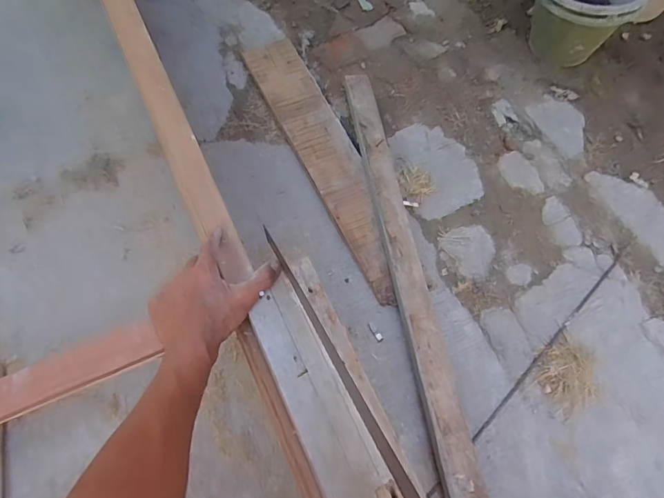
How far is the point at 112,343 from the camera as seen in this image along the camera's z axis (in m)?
0.507

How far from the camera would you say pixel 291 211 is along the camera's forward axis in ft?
2.919

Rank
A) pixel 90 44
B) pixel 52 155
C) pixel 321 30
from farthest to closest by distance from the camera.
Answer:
1. pixel 321 30
2. pixel 90 44
3. pixel 52 155

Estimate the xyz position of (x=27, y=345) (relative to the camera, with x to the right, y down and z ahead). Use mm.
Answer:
(-527, 166, 744)

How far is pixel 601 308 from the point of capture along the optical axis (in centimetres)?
80.6

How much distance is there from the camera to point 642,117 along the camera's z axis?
1.006 meters

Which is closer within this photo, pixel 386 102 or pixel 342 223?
pixel 342 223

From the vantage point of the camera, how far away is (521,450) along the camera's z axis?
705 millimetres

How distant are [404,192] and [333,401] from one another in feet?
1.690

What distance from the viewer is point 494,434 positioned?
2.335 feet

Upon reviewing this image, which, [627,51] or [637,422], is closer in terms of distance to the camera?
[637,422]

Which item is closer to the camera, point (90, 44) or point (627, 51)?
point (90, 44)

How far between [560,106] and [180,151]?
88.0 cm

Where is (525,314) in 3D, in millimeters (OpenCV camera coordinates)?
(362, 122, 806)

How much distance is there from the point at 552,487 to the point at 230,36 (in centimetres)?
114.1

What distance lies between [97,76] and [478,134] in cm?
85.2

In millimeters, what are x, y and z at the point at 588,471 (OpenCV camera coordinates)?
(415, 360, 696)

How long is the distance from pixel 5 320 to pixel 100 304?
152 mm

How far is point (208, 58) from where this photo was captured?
1017 millimetres

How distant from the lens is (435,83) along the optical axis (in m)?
1.022

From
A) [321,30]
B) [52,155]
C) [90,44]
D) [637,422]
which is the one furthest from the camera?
[321,30]

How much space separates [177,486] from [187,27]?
104.6 centimetres

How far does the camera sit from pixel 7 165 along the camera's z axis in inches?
33.94
